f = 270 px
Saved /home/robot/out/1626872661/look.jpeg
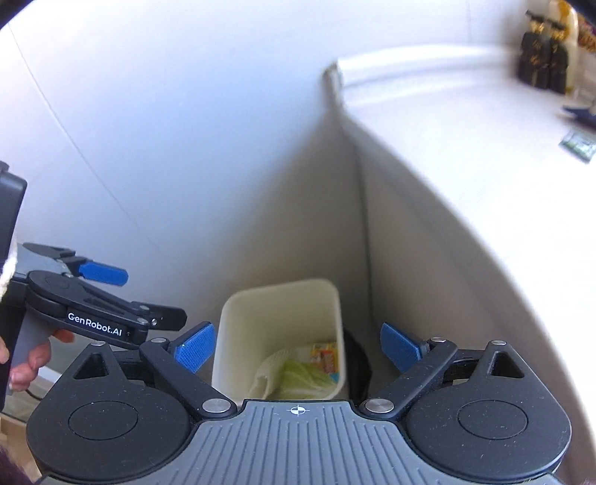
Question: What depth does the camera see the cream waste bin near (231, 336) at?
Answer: 0.458 m

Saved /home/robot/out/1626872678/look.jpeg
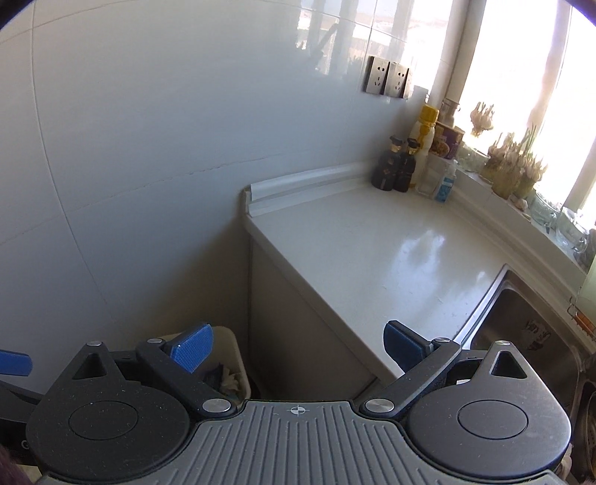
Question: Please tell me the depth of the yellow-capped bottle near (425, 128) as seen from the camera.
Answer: 0.639 m

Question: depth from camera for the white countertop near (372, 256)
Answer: 0.559 m

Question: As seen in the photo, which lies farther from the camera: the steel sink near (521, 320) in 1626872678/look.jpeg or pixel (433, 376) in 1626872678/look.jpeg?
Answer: the steel sink near (521, 320) in 1626872678/look.jpeg

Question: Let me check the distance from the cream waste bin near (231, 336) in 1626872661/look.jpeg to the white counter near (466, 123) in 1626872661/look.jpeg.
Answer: 0.459 m

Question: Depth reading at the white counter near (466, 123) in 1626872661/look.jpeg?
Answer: 0.249 m

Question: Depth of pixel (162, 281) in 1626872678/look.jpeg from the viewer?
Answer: 0.522 m

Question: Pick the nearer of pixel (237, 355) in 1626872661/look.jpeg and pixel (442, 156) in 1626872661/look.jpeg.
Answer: pixel (442, 156) in 1626872661/look.jpeg

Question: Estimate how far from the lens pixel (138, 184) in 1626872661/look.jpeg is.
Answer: 0.336 m

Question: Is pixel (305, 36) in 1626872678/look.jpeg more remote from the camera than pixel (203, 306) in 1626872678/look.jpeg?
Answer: no

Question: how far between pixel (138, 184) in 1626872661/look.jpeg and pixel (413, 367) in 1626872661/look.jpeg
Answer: 0.386 m

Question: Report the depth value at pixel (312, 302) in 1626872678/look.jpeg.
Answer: 0.493 m

